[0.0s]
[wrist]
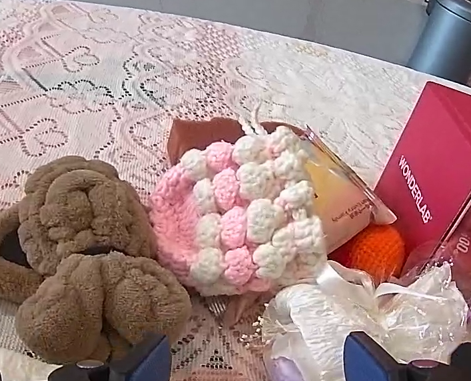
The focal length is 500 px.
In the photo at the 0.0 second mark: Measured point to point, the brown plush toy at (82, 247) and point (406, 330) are 6 in apart.
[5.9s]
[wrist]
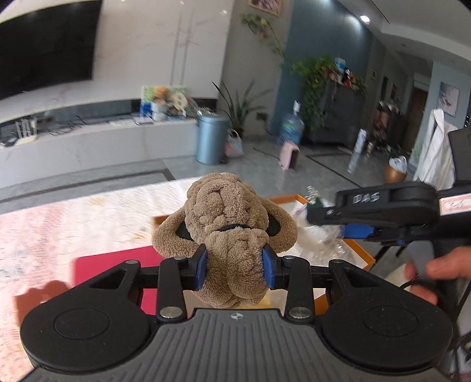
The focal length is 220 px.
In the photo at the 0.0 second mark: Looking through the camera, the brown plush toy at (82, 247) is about 9 in away.
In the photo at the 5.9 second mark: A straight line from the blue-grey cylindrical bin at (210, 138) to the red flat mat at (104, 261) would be 62 in long.
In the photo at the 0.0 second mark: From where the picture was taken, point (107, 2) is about 66 in away.
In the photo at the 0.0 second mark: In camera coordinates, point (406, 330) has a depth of 9 in.
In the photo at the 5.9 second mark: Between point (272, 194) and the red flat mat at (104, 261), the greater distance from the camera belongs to point (272, 194).
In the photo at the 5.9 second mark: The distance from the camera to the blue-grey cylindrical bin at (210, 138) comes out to 66 in.
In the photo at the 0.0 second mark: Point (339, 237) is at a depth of 11 in.
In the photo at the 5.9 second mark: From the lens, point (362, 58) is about 106 in away.
